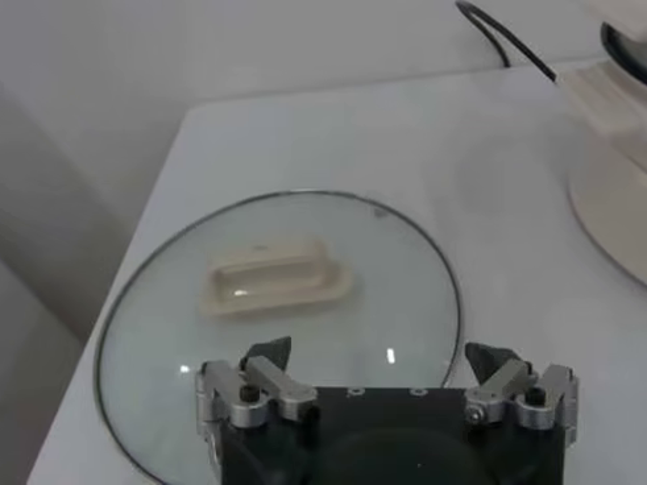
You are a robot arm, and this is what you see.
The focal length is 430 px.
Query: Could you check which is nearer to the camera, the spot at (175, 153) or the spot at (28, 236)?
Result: the spot at (175, 153)
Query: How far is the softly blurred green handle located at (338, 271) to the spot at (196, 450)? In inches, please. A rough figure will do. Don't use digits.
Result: not found
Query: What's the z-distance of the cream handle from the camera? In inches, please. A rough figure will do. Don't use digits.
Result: twelve inches
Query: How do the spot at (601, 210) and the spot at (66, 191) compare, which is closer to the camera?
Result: the spot at (601, 210)
